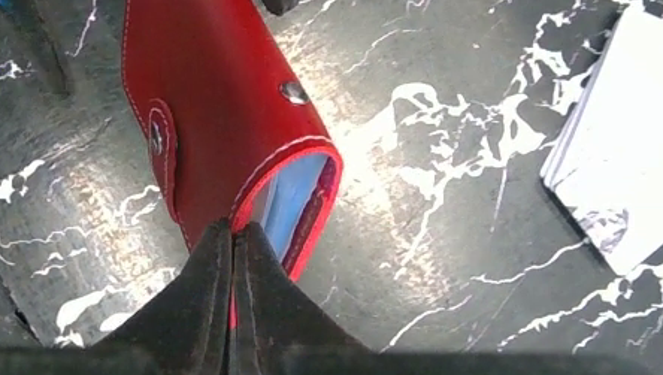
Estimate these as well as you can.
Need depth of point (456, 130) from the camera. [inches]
Around 12.3 in
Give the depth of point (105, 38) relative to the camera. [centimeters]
Around 27.7 cm
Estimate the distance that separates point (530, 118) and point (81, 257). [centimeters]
Around 21.9 cm
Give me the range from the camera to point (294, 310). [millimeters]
Around 93 mm
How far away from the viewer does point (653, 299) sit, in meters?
Around 0.341 m
